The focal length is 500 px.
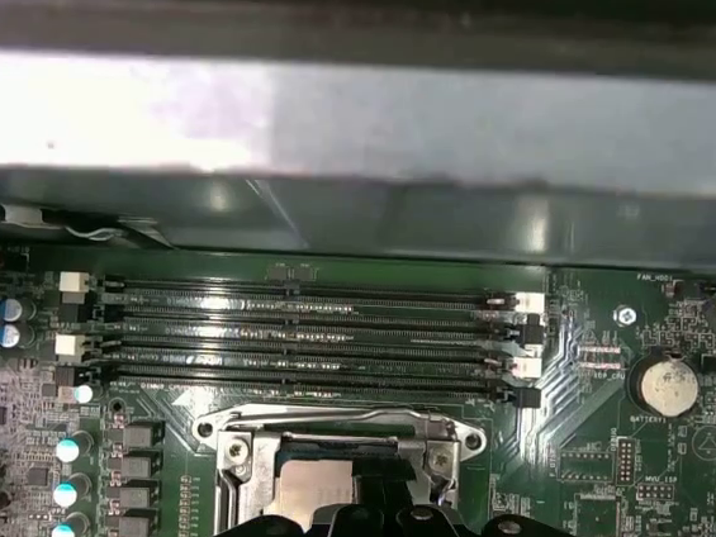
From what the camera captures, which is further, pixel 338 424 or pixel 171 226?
pixel 338 424

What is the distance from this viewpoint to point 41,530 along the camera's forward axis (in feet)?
0.571

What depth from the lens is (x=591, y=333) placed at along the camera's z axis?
18.1 cm

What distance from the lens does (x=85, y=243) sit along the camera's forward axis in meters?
0.178

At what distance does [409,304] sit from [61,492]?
0.137 m

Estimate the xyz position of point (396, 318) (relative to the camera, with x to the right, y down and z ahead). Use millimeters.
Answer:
(13, 18, 178)

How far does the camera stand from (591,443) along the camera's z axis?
0.586 feet

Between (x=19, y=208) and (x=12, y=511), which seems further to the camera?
(x=12, y=511)

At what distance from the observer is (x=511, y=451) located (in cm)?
17.8

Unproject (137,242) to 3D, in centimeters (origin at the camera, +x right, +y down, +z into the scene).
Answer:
(-7.8, -0.9, 17.7)

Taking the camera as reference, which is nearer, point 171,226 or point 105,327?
point 171,226

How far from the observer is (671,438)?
0.588ft

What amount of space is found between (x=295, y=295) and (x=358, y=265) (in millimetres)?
25

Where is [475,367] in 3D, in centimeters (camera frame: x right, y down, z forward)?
(4.2, 3.5, 17.7)

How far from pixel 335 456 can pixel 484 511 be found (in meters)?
0.058

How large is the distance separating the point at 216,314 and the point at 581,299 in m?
0.132

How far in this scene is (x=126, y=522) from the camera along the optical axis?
0.554ft

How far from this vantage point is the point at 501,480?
17.7 centimetres

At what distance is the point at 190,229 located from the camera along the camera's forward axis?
0.500 feet

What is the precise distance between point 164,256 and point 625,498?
188mm

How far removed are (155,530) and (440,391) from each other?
0.114 metres
